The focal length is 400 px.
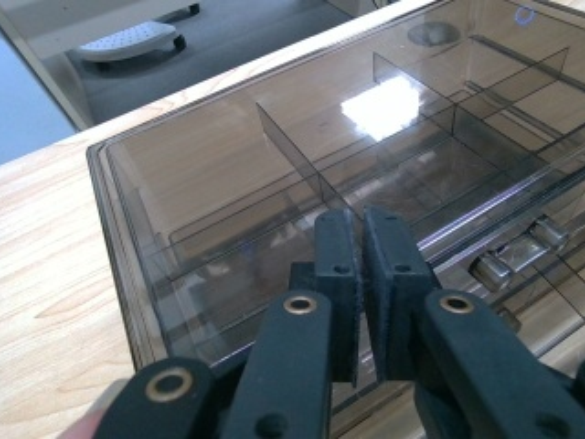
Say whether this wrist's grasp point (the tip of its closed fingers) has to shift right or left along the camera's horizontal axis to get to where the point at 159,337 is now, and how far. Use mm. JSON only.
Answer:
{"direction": "left", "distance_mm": 47}

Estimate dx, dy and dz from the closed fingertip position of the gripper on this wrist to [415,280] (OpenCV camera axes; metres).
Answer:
(0.008, 0.004, -0.037)

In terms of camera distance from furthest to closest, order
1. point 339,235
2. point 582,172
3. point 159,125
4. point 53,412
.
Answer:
point 53,412 → point 159,125 → point 582,172 → point 339,235

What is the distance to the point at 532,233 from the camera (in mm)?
126

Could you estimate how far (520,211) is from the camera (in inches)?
4.66

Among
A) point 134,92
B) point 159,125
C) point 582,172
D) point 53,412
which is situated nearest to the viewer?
point 582,172

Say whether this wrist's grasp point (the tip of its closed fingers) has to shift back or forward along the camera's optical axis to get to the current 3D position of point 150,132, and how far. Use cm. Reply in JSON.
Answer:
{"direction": "forward", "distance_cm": 7.0}

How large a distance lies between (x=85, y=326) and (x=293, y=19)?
1670mm

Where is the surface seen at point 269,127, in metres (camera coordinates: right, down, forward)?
(-0.011, -0.046, 0.199)

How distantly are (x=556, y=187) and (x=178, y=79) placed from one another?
5.072ft

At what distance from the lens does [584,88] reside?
0.187 meters

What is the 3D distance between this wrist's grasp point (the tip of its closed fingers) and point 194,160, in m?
0.114

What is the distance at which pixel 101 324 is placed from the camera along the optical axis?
0.239 metres

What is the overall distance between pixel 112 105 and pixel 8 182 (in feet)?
4.088

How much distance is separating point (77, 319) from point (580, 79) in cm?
30.6

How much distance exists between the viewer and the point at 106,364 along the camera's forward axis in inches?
8.77

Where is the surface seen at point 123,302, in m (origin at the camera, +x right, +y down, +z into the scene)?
(-0.051, 0.025, 0.122)

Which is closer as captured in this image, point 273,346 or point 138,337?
point 273,346

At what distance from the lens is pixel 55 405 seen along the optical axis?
0.214 metres

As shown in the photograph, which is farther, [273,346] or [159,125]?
[159,125]

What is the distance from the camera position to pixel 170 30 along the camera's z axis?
5.176ft

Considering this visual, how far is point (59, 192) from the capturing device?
0.324 m

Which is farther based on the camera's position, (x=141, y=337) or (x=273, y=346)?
(x=141, y=337)

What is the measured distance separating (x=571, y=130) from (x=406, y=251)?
0.594 feet

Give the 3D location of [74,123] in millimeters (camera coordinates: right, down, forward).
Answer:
(-662, -292, 1237)

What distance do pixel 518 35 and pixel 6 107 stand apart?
51.04 inches

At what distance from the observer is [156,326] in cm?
10.9
